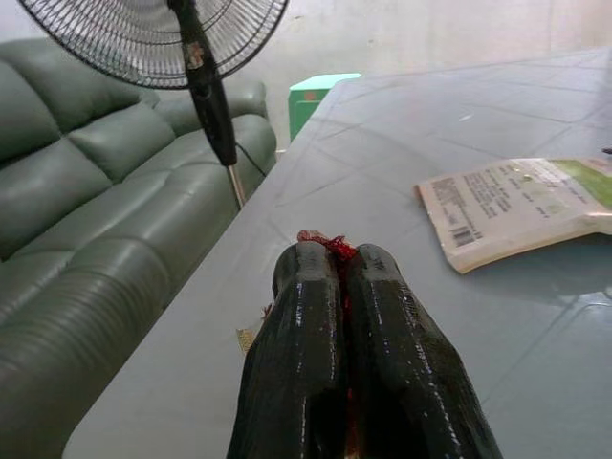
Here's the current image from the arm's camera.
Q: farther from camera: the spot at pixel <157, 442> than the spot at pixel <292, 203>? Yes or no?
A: No
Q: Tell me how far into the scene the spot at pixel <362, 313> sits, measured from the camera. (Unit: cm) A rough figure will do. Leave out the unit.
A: 7
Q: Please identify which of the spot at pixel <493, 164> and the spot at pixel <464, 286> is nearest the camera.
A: spot at pixel <464, 286>
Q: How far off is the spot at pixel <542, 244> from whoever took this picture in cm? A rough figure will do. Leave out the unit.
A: 22
